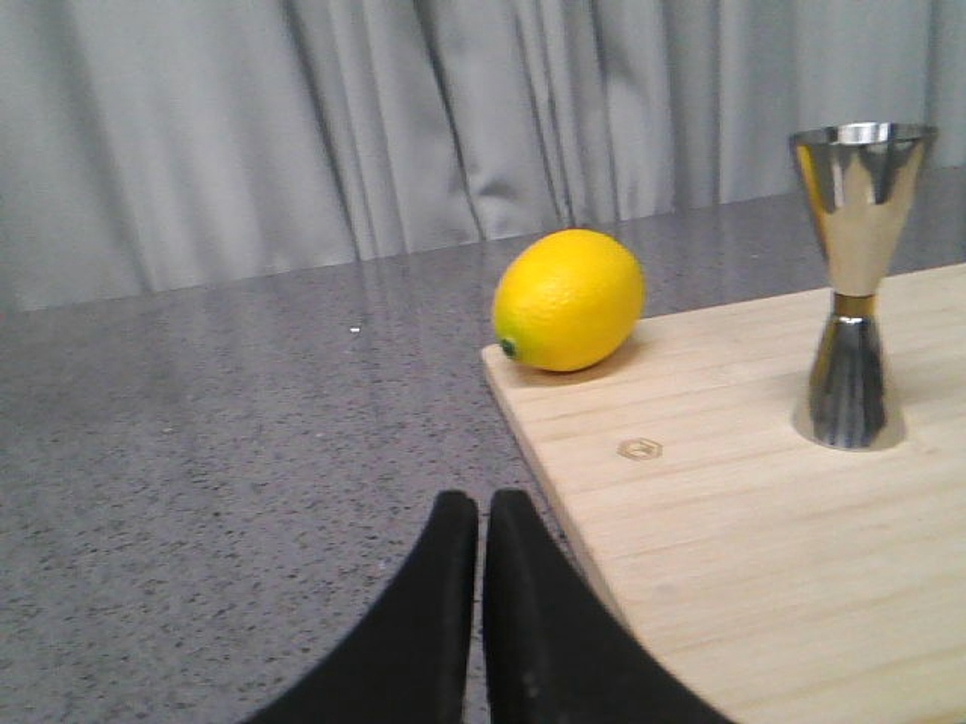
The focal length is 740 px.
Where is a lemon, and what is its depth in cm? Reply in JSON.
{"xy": [568, 299], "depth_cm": 34.1}
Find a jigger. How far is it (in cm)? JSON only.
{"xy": [853, 285], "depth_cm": 27.3}
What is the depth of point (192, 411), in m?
0.43
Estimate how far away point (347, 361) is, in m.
0.48
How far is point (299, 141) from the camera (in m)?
0.68
